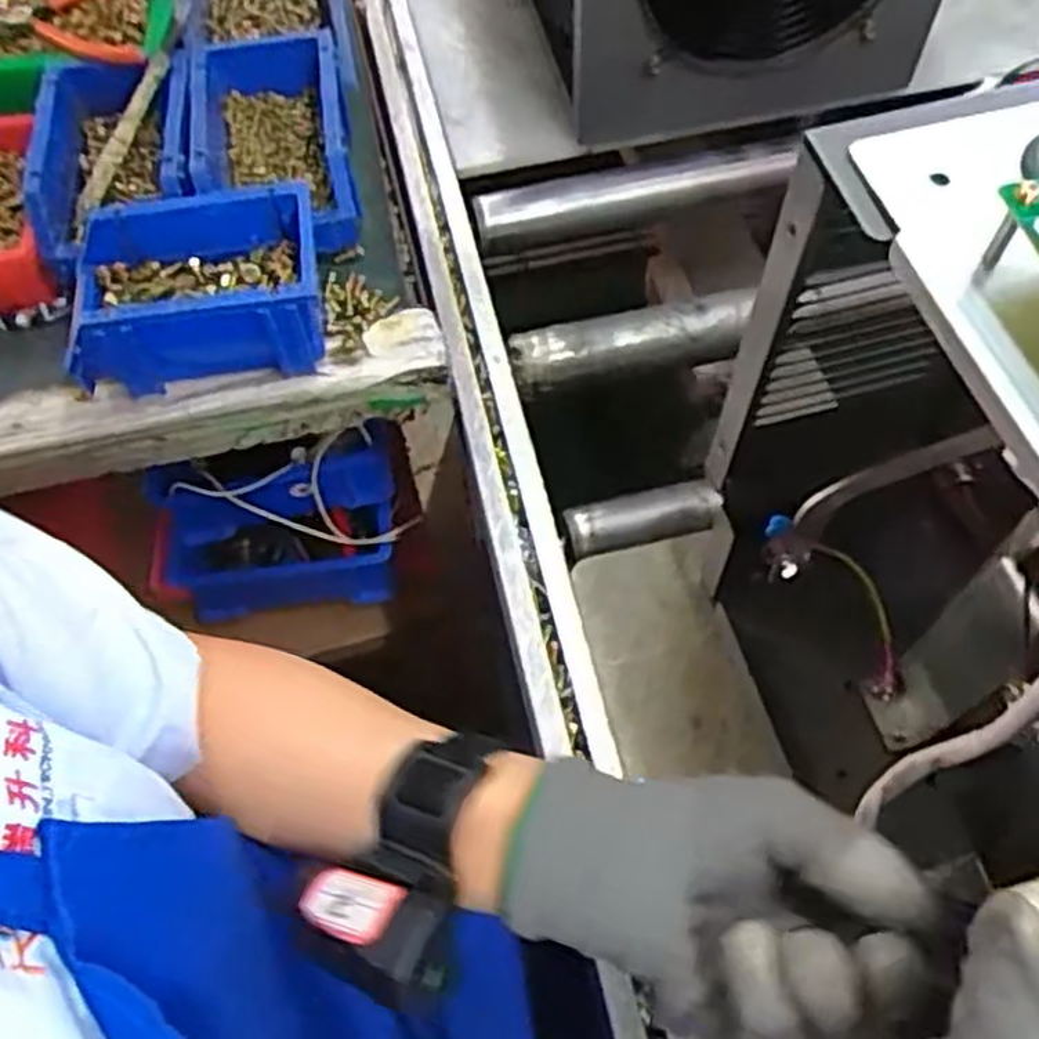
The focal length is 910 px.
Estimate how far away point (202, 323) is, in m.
0.548
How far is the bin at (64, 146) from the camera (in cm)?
64.7
